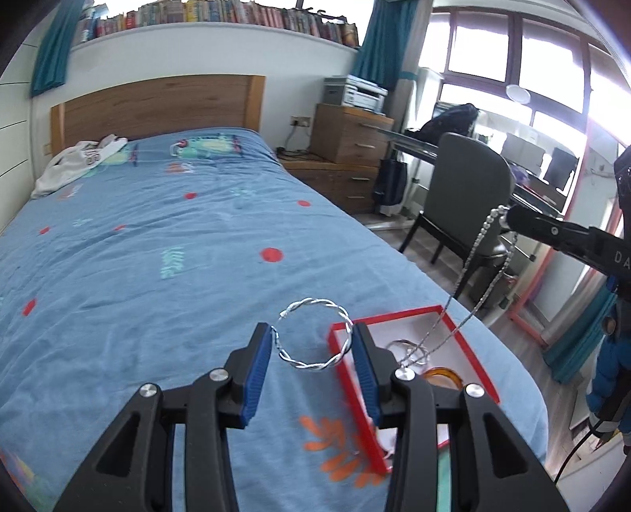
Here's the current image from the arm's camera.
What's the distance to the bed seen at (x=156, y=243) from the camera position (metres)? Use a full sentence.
Relative to the camera, the bed seen at (x=156, y=243) sits at a depth of 0.44 m.
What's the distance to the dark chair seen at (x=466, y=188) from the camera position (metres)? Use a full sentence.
Relative to the camera, the dark chair seen at (x=466, y=188) sits at a depth of 0.84 m.
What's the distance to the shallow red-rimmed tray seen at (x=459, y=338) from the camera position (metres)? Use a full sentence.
Relative to the camera, the shallow red-rimmed tray seen at (x=459, y=338) sits at a depth of 0.33 m.
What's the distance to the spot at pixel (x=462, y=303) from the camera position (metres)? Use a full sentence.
Relative to the camera, the spot at pixel (x=462, y=303) sits at a depth of 1.25 m.
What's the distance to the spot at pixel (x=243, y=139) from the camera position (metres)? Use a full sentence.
Relative to the camera, the spot at pixel (x=243, y=139) sits at a depth of 1.20 m.
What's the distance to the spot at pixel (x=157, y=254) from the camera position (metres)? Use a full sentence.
Relative to the camera, the spot at pixel (x=157, y=254) sits at a depth of 0.42 m.
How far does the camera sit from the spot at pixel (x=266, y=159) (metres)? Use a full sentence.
The distance between the lens and the spot at pixel (x=266, y=159) is 1.20 m.
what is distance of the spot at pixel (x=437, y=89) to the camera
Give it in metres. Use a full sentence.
The spot at pixel (x=437, y=89) sits 1.57 m from the camera.
